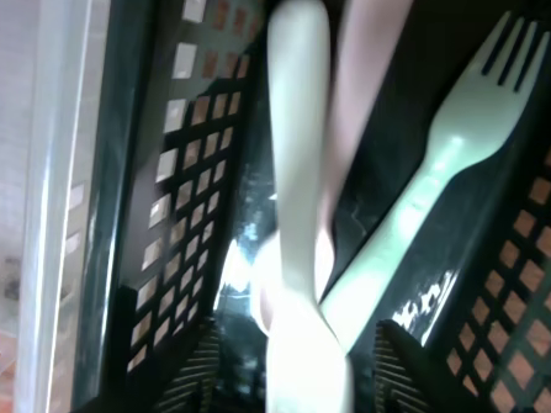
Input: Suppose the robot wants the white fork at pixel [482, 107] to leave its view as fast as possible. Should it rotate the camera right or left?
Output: left
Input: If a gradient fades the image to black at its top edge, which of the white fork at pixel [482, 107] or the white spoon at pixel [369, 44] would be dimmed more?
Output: the white spoon
